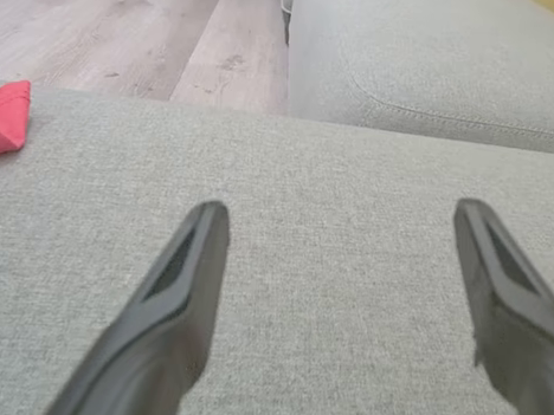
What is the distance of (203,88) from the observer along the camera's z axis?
4.617 feet

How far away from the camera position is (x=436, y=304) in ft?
0.821

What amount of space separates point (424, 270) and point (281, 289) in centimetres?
7.1

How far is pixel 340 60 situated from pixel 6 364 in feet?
1.919

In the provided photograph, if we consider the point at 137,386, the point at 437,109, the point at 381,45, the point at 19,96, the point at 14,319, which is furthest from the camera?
the point at 381,45

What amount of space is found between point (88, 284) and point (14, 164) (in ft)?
0.348

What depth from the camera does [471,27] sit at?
2.672 feet

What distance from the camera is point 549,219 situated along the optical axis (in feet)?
1.076

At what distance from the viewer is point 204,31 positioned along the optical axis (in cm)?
180.4

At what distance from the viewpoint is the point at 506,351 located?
3.14 inches

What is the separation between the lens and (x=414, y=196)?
330 millimetres

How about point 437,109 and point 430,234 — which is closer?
point 430,234

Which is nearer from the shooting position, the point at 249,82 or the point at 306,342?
the point at 306,342

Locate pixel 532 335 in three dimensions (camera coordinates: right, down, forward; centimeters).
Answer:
(3.4, 1.7, 7.4)

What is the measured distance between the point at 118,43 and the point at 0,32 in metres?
0.287

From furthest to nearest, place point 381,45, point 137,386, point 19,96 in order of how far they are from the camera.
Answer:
1. point 381,45
2. point 19,96
3. point 137,386

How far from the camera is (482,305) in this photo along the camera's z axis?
8.6 centimetres

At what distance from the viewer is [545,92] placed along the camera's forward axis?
647 millimetres

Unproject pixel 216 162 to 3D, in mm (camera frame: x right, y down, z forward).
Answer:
(-34, -26, 338)

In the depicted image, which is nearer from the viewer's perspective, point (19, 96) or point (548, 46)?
point (19, 96)

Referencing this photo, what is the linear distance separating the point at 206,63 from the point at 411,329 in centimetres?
142.5

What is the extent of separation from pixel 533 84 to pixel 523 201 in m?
0.377

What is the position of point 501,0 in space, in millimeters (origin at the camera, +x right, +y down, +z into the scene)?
(442, -408, 1077)
